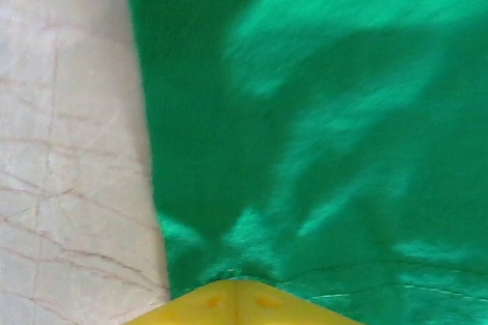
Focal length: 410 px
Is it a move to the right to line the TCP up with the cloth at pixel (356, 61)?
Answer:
yes
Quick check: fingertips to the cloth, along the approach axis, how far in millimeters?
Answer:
8
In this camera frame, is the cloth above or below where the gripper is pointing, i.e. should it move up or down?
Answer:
up
